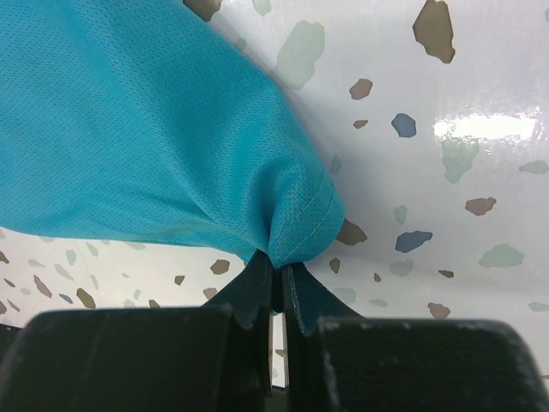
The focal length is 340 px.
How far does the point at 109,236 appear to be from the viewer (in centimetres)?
18.3

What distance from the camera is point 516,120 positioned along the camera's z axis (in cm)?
11.1

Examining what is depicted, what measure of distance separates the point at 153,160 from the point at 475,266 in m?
0.145

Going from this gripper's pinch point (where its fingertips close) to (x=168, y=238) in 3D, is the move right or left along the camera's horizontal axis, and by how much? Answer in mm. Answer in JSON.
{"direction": "left", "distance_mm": 57}

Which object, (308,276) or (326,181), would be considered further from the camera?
(326,181)

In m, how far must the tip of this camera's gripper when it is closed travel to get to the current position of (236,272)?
0.042

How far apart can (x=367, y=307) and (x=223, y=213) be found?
0.280 ft

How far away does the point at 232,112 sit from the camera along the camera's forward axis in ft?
0.433

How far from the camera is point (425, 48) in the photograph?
0.109m

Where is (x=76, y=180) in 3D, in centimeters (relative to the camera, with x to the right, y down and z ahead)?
(-10.2, -1.5, 16.7)

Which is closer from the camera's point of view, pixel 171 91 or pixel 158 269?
pixel 171 91

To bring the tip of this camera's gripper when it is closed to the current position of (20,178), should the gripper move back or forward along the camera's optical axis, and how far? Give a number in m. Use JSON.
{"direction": "forward", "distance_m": 0.025}

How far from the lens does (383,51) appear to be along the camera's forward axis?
4.46 inches

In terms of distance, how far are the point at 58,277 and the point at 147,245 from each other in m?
0.095

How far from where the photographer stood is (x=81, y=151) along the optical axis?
0.158 meters

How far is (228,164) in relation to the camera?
0.446 ft

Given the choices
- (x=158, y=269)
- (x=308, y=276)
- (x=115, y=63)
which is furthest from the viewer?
(x=158, y=269)

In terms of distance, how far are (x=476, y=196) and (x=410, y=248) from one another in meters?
0.034

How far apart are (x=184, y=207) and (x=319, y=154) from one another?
0.066 metres

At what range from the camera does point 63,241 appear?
0.705 ft

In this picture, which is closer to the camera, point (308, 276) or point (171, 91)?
point (308, 276)

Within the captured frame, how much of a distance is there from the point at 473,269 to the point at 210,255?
12.6cm

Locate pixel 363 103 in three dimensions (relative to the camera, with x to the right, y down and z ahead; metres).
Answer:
(0.030, -0.039, 0.123)

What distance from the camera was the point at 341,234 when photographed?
151 millimetres

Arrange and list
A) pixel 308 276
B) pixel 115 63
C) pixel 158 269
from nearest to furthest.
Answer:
pixel 308 276 → pixel 115 63 → pixel 158 269

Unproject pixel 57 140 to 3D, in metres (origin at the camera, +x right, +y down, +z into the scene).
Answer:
(-0.107, -0.034, 0.159)

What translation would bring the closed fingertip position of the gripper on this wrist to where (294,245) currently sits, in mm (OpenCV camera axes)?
(6, -5, -24)
